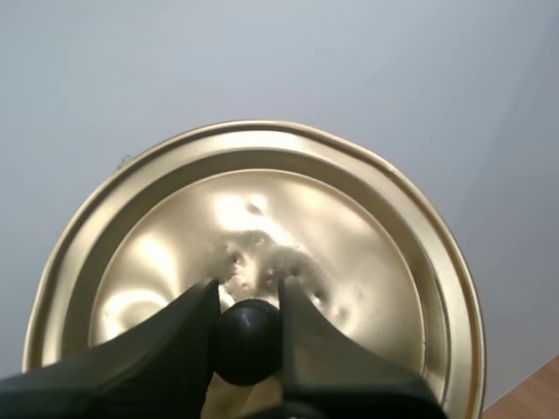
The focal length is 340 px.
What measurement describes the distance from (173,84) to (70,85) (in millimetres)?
108

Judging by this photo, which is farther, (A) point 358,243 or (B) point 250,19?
(B) point 250,19

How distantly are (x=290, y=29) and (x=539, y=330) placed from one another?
0.608 m

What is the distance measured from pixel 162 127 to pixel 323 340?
1.192ft

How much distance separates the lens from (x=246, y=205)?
5.98 inches

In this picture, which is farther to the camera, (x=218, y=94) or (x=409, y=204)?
(x=218, y=94)

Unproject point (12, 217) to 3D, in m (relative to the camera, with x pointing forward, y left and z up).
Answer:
(0.369, 0.300, -0.010)

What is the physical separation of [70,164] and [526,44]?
0.584 meters

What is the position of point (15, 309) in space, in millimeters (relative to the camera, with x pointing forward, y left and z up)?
(384, 309, -115)

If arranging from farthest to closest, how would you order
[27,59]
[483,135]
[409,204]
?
[483,135], [27,59], [409,204]

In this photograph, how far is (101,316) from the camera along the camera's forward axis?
14.7 centimetres

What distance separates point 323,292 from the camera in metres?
0.144

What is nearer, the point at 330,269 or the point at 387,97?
the point at 330,269

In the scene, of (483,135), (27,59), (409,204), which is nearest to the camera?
(409,204)

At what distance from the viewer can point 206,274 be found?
146 mm

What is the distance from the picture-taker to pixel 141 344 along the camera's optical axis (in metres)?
0.075

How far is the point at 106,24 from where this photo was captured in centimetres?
36.1

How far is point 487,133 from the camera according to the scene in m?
0.449

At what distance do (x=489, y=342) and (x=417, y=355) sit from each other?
0.500 m

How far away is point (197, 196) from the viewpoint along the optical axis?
154 millimetres

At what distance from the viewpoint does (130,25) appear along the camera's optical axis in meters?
0.365

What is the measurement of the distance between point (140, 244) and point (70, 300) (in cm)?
3.5

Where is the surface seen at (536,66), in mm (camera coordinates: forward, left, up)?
(452, -337, 191)
